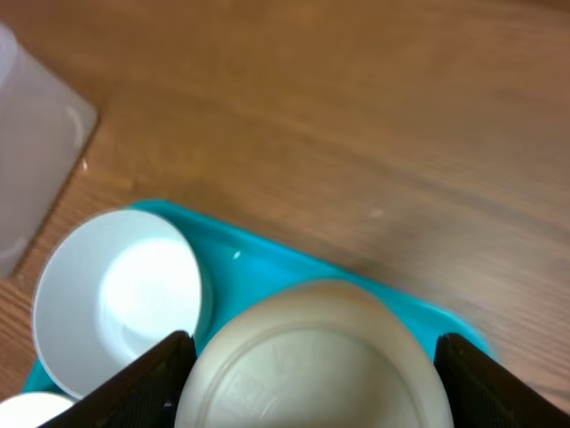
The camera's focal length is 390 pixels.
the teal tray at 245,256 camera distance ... 11.4 in.
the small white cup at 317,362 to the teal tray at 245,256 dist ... 8.7 in.
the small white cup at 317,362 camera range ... 2.8 in.
